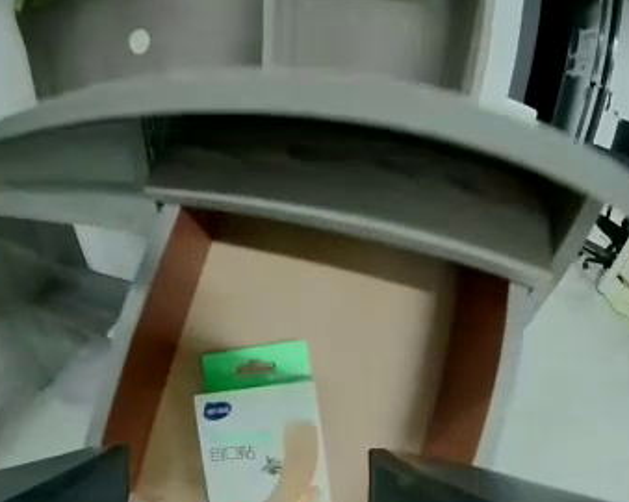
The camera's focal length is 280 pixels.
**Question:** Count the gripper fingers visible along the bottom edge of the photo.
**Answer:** There are two gripper fingers visible.

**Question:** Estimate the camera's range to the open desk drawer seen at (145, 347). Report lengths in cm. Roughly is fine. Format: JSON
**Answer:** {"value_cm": 14}

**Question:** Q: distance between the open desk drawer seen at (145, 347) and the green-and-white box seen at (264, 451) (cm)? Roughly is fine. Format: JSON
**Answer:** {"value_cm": 9}

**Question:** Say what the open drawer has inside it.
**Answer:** A green-and-white box is inside the open drawer.

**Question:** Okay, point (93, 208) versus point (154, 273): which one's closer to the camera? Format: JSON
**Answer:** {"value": "point (154, 273)"}

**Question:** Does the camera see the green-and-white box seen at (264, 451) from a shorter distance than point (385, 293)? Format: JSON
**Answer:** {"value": true}

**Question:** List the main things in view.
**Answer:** Grey desk, open drawer, green-and-white box, gripper fingers, office chair base

